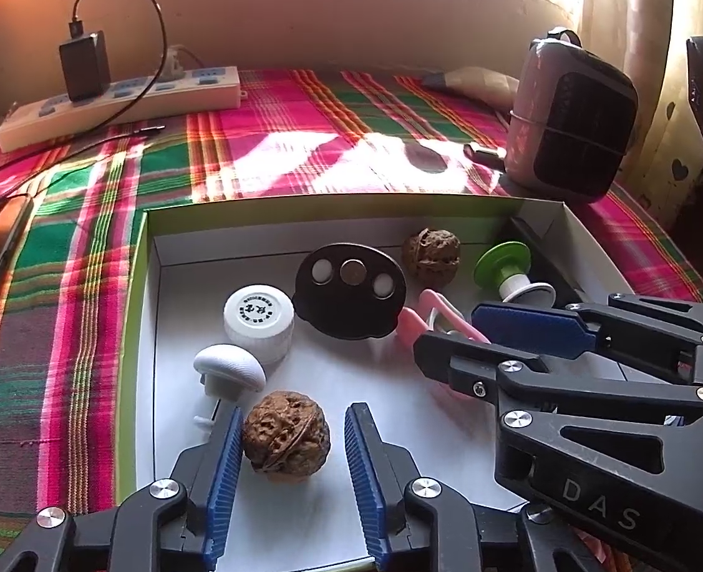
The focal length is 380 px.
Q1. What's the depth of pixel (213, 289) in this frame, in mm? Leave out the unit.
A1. 166

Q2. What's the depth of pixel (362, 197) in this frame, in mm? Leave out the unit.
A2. 178

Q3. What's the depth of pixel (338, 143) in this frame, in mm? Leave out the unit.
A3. 287

